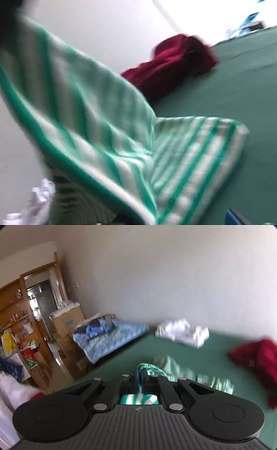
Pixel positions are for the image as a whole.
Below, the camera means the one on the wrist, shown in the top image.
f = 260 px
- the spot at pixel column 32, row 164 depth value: 71 cm
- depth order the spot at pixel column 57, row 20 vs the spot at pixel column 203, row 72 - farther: The spot at pixel column 57, row 20
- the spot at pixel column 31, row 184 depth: 70 cm
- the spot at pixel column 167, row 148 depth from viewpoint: 31 cm
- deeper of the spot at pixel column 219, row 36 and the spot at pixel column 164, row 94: The spot at pixel column 219, row 36
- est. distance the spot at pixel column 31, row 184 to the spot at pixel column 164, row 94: 47 cm
